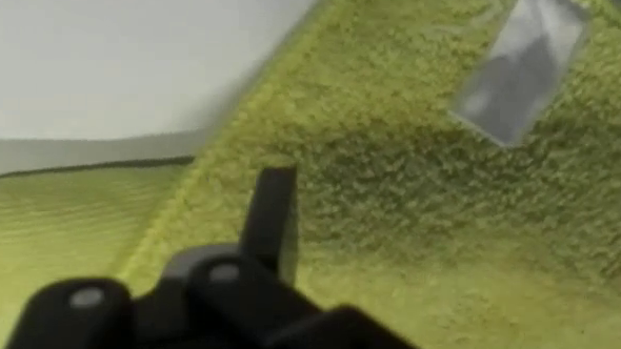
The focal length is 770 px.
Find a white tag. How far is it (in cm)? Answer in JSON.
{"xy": [522, 60], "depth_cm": 18.3}
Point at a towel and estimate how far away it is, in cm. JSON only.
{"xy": [409, 33], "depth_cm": 18.2}
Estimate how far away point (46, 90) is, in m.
0.199
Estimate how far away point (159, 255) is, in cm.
20.7
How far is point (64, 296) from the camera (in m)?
0.106
